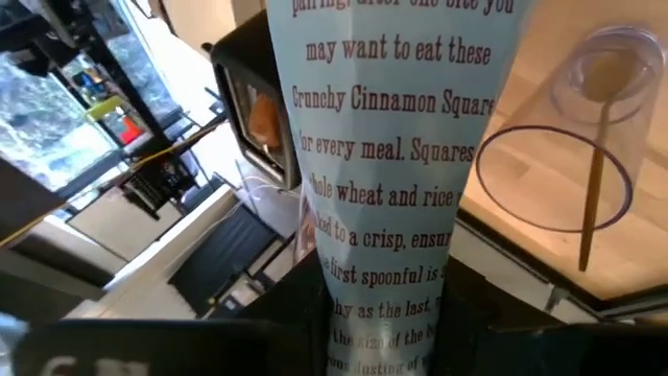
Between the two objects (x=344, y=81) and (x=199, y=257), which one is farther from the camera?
(x=199, y=257)

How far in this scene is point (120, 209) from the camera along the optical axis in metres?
3.718

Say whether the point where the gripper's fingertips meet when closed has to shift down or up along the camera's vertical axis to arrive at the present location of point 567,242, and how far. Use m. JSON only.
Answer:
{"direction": "down", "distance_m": 0.046}

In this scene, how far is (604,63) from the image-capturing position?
0.264 m

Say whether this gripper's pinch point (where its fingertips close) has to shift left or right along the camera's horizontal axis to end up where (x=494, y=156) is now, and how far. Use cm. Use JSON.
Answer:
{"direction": "right", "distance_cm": 10.7}

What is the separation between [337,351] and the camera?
0.248 ft

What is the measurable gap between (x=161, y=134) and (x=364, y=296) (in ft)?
7.831

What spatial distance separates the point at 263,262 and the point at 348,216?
4105mm

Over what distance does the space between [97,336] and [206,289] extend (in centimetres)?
417.8

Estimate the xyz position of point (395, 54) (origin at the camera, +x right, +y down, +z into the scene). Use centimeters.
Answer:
(1.0, -2.3, 5.8)

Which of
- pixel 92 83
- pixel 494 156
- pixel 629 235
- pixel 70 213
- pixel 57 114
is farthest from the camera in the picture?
pixel 70 213

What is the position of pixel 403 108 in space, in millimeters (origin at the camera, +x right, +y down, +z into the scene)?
(12, -15, 60)

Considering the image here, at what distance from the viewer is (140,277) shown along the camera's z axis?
4.137m

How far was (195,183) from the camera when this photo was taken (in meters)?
2.651

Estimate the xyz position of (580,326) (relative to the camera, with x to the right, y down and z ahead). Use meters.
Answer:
(0.027, 0.015, 0.037)

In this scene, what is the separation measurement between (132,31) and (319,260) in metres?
3.519

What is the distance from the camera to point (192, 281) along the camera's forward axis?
393.4 centimetres

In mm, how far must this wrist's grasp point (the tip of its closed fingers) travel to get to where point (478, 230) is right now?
444

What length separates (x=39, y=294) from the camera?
3628mm

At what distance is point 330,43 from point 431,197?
34 millimetres

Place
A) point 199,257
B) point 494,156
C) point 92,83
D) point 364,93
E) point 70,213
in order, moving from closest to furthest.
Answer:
point 364,93
point 494,156
point 92,83
point 70,213
point 199,257

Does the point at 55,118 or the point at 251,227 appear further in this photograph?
the point at 251,227

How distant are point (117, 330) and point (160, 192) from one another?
2.628 meters

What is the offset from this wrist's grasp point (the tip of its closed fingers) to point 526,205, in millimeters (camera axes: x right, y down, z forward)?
(128, -9, 136)

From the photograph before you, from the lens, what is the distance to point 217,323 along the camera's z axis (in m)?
0.036

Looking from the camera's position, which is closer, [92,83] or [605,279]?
[605,279]

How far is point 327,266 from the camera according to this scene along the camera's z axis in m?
0.074
